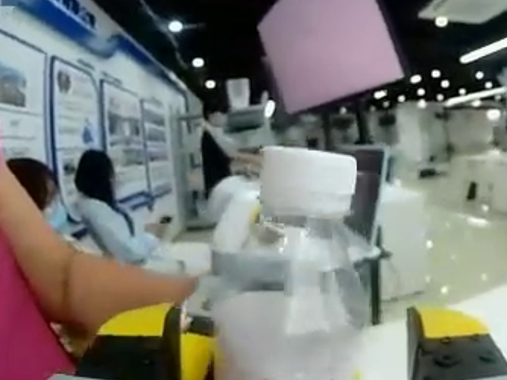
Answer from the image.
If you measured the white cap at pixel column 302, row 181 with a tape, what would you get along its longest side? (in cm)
My estimate is 3.0 centimeters.
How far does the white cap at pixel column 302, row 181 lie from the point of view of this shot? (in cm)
The white cap at pixel column 302, row 181 sits about 10.0 centimeters away.
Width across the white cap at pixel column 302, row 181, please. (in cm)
1.9 centimeters, roughly.
